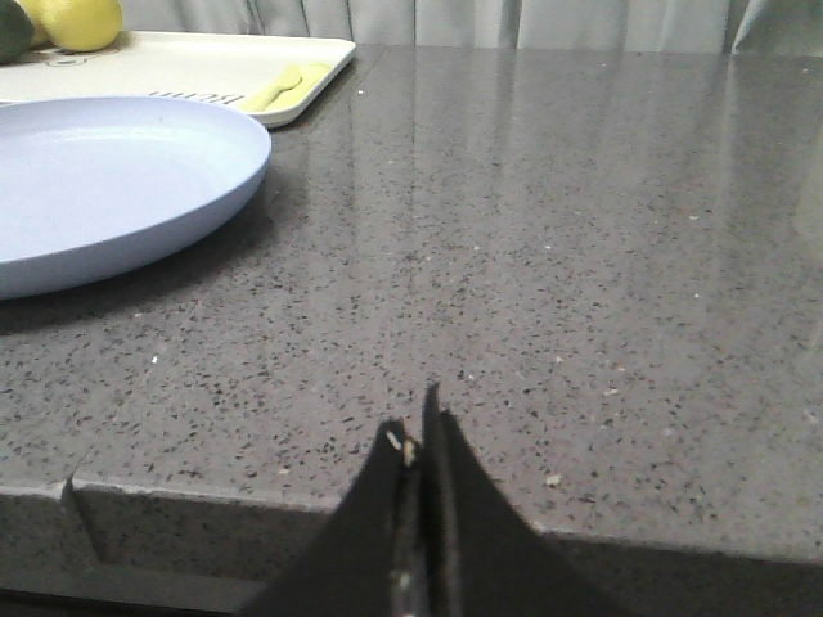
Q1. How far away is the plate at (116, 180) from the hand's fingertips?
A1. The plate at (116, 180) is 31.3 centimetres away.

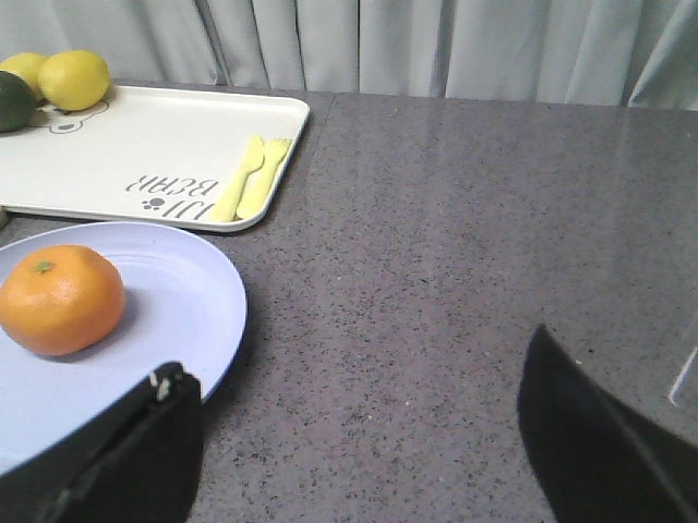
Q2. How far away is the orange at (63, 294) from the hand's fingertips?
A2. The orange at (63, 294) is 27.6 centimetres away.

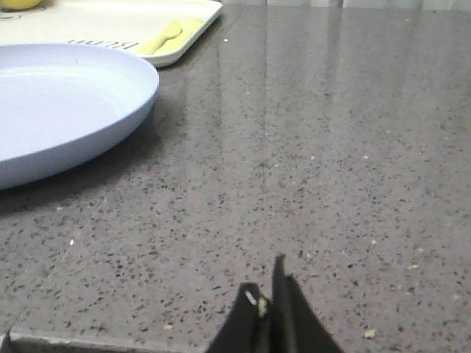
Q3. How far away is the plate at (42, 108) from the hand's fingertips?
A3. The plate at (42, 108) is 31.3 centimetres away.

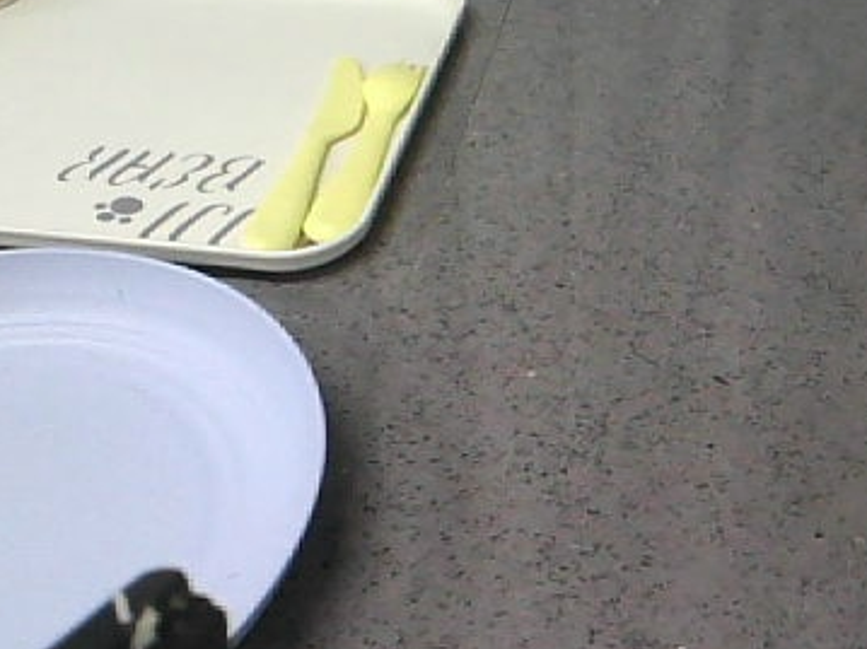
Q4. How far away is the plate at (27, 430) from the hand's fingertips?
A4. The plate at (27, 430) is 33.1 centimetres away.

